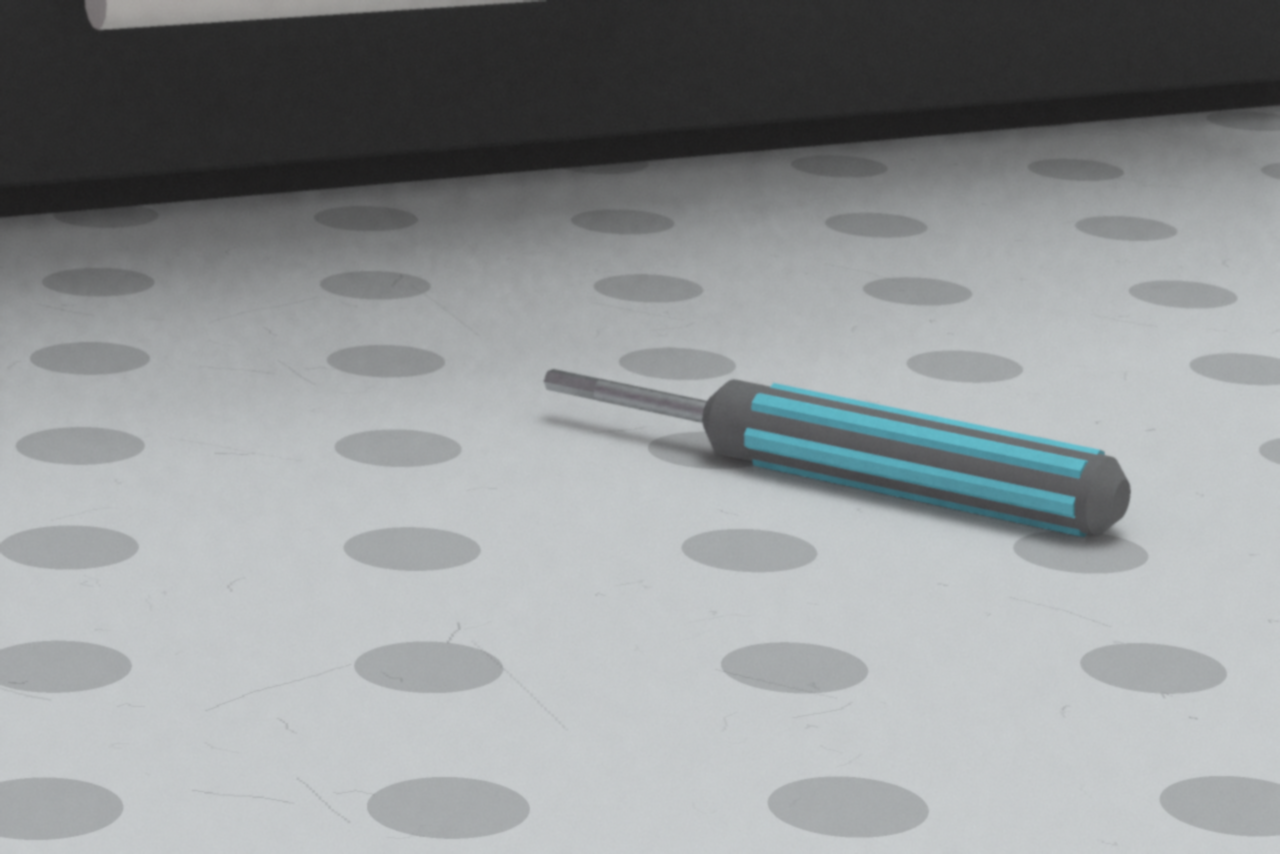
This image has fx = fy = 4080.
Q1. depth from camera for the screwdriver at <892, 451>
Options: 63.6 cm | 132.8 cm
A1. 63.6 cm

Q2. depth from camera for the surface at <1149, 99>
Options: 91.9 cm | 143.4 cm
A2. 91.9 cm

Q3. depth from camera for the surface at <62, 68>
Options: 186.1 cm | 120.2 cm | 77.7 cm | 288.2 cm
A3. 77.7 cm

